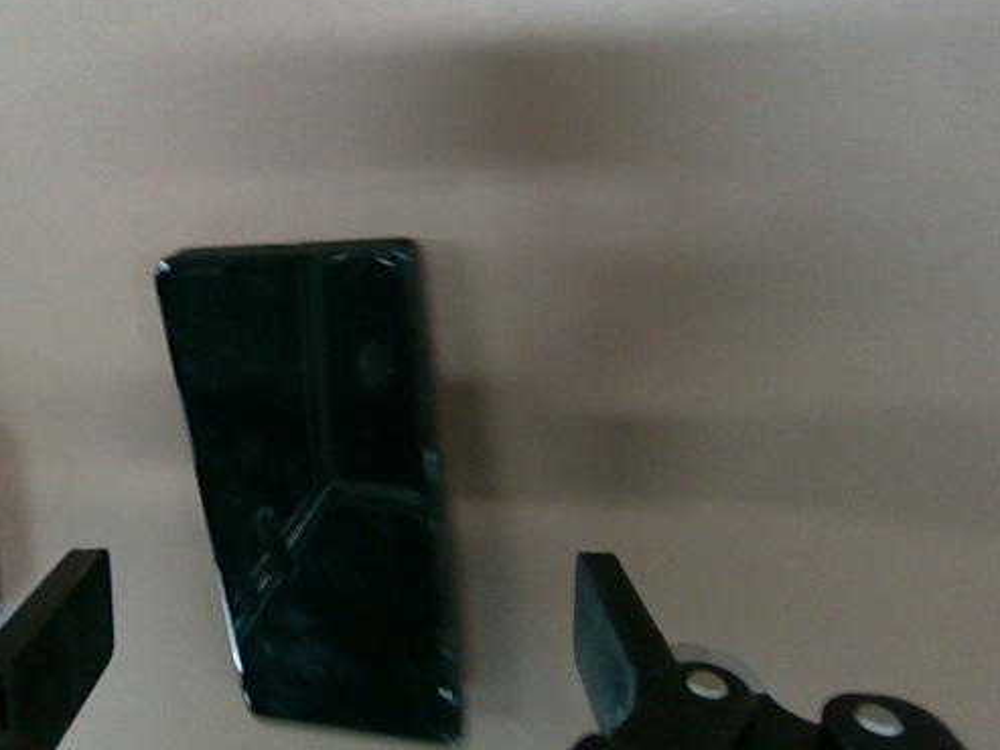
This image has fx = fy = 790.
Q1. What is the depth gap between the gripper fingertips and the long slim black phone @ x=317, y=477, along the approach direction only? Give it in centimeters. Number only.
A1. 5.3

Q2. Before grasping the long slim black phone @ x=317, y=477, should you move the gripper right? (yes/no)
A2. No.

